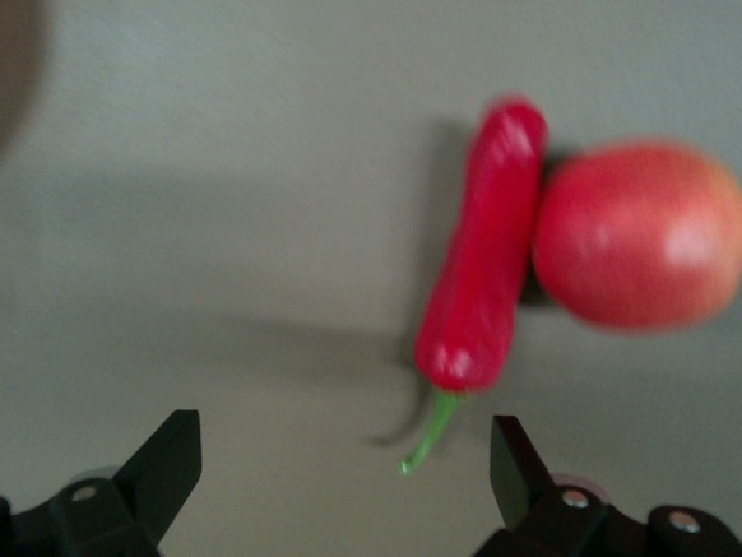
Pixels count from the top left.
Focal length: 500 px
Working right-to-left across the frame, which of the glossy red chili near [465, 333] and the red fruit near [641, 241] gets handled last, the red fruit near [641, 241] or the glossy red chili near [465, 333]?
the glossy red chili
Would a small pan to the left move the red fruit near [641, 241] closer to the edge of the picture?
yes
Which side of the glossy red chili near [465, 333] is its near side to the gripper, left or right, as the camera sees it?
left
